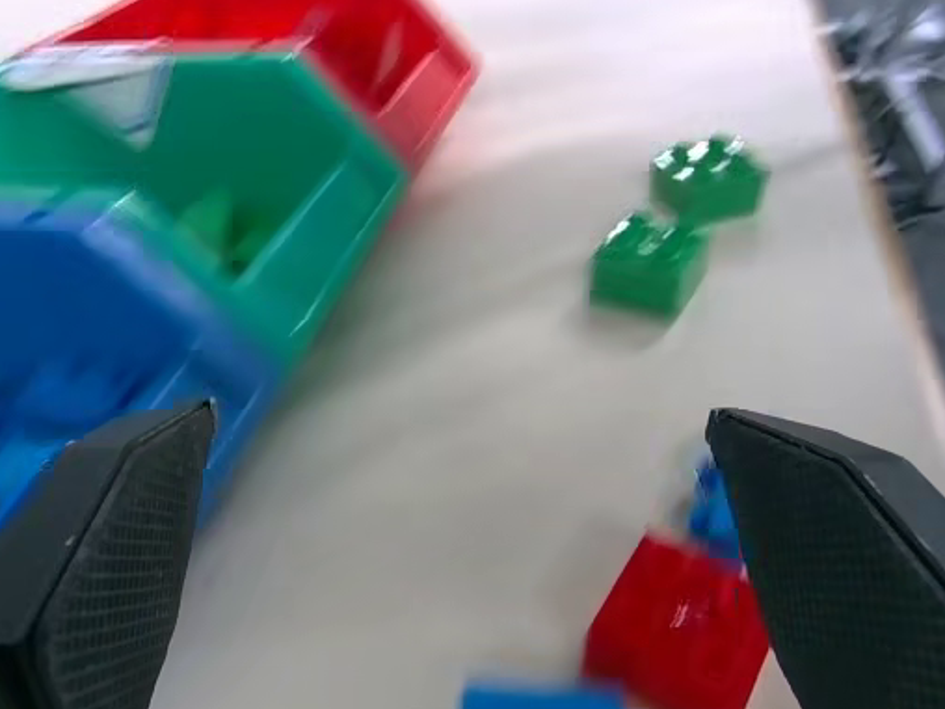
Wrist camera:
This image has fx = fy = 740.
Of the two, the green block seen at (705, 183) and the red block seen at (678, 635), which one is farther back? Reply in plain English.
The green block is further away.

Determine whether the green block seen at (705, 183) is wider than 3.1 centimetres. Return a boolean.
true

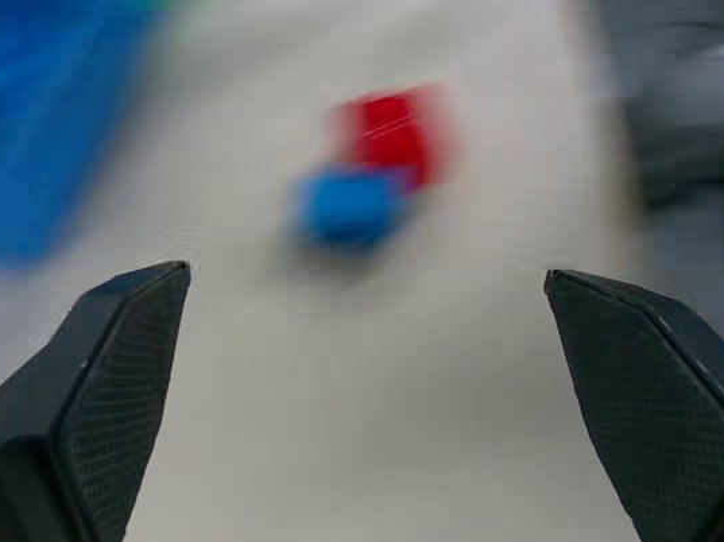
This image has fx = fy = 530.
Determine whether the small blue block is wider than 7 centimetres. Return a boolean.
false

